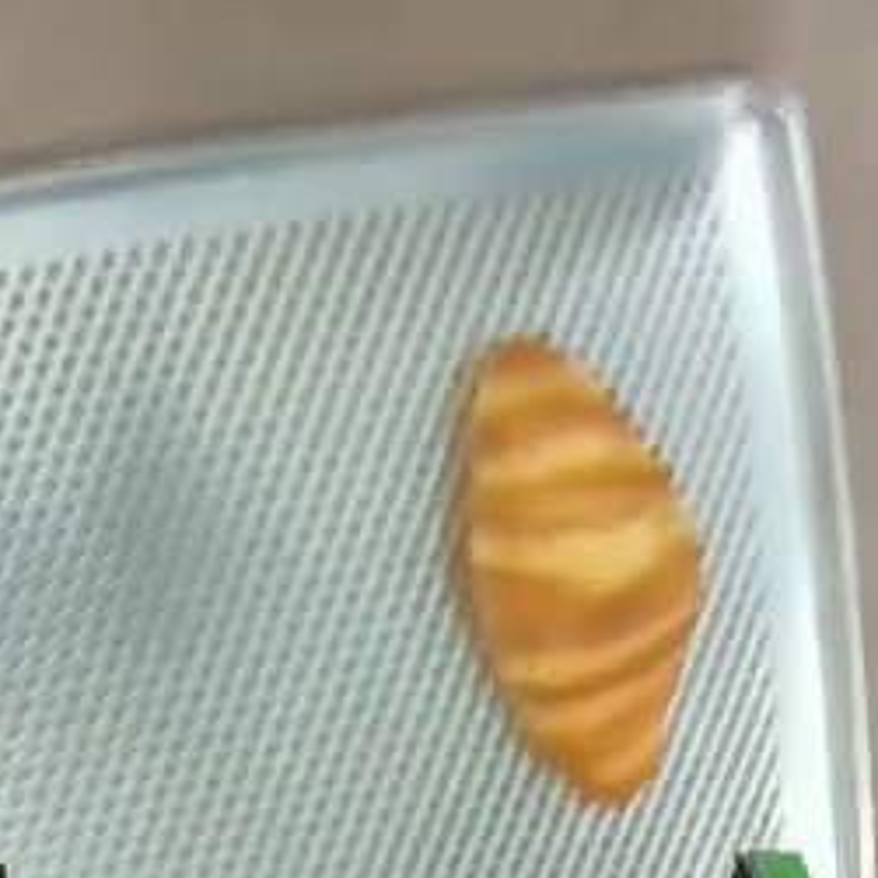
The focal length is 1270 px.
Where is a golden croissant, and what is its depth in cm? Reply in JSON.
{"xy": [582, 554], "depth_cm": 35.2}
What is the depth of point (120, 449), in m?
0.374
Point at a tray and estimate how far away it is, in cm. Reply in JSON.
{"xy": [5, 515], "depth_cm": 36.9}
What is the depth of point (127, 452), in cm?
37.4
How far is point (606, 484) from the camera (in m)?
0.356
